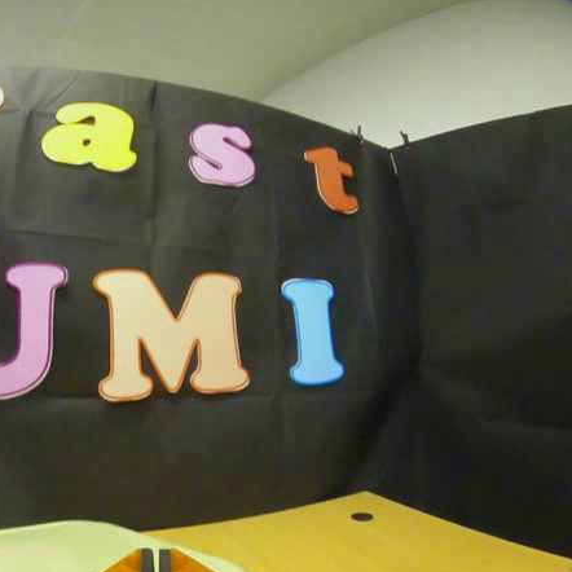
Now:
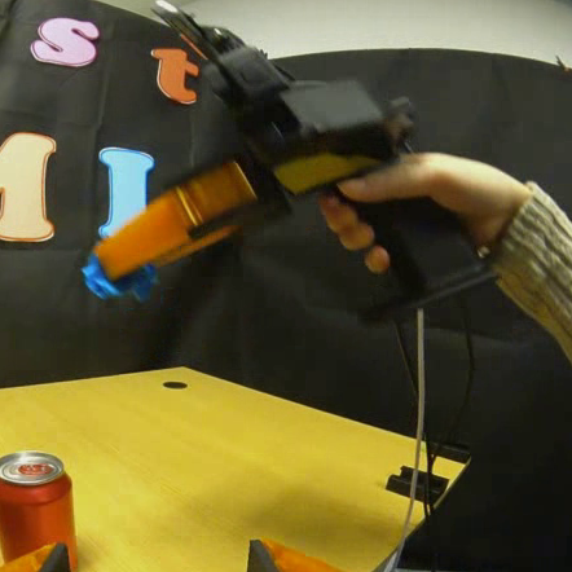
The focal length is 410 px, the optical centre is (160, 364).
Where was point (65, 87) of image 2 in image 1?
[234, 212]
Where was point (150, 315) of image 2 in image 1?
[338, 441]
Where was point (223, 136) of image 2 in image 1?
[390, 245]
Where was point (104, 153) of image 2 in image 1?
[286, 287]
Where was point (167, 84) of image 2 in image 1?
[328, 193]
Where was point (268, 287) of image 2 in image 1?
[444, 403]
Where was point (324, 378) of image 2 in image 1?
[492, 490]
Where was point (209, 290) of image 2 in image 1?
[390, 412]
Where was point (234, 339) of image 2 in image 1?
[412, 455]
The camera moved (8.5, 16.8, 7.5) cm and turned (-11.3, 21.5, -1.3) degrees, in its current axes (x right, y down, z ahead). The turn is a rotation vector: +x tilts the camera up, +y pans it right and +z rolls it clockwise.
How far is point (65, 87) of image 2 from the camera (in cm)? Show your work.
Same point in image 1: (234, 212)
Lens distortion: too large to triangulate
Depth ~ 74.0 cm
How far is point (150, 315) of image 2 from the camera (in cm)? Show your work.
Same point in image 1: (338, 441)
Lens distortion: too large to triangulate
Depth ~ 97.3 cm
